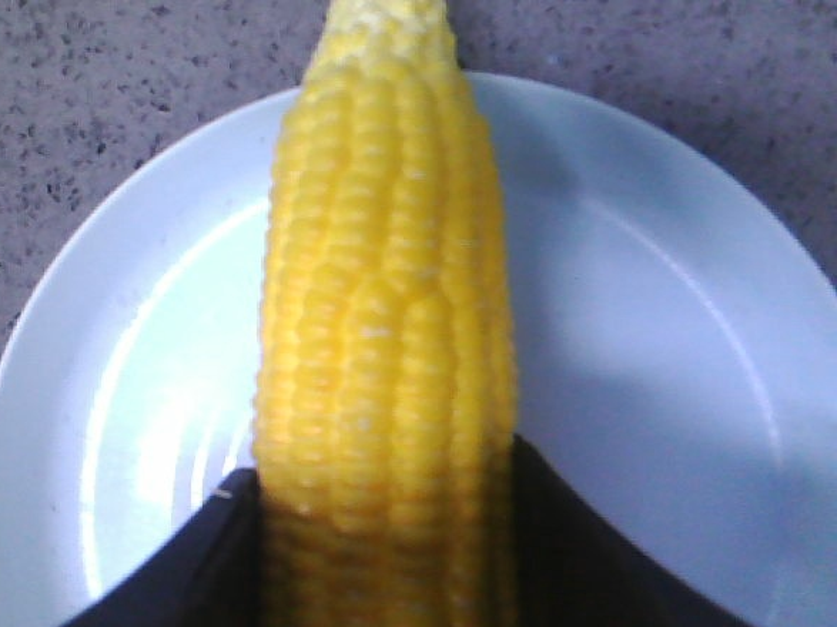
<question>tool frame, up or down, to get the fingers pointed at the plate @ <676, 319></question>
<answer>up</answer>
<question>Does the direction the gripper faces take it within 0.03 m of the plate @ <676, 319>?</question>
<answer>No</answer>
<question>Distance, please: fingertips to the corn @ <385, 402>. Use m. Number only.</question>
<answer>0.028</answer>
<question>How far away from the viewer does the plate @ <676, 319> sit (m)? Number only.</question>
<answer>0.147</answer>
